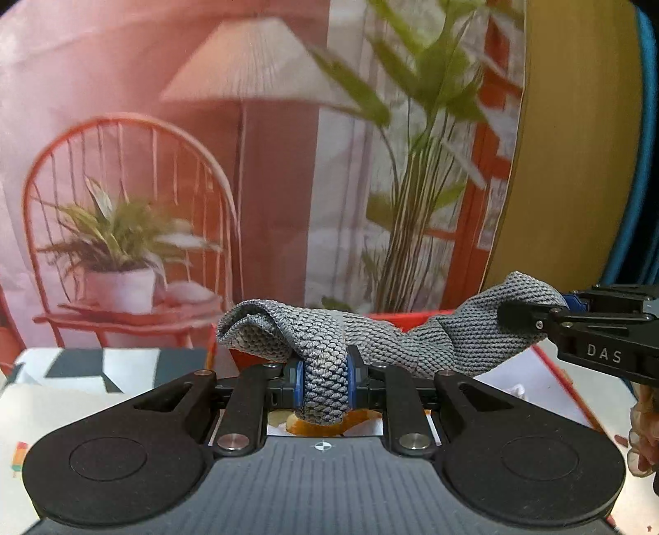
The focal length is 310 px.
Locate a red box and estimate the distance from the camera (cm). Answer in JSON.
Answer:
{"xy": [412, 319], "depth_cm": 27.3}

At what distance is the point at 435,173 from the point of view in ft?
1.512

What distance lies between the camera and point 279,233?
1.520ft

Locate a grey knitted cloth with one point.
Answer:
(370, 337)

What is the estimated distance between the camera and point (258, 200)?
42.9 cm

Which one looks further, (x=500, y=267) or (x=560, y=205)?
(x=500, y=267)

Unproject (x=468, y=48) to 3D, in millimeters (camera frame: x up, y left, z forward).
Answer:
(370, -234, 357)

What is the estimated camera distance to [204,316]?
1.652ft

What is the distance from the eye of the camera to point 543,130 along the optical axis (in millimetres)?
421

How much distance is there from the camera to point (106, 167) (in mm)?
338

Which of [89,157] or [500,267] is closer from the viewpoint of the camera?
[89,157]

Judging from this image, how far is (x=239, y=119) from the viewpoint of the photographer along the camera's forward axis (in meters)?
0.364

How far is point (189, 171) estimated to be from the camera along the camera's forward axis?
0.381 m

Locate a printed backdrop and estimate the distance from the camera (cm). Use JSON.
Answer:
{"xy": [246, 164], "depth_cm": 39.8}

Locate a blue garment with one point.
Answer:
(642, 164)

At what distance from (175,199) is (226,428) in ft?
1.350

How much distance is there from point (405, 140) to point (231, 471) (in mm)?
473

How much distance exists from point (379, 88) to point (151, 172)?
13.71 inches

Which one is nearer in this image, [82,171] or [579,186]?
[82,171]

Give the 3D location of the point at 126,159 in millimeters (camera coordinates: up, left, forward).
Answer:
(164, 282, 343)

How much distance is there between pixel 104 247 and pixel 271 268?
284 millimetres

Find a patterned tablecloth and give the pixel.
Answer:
(61, 395)
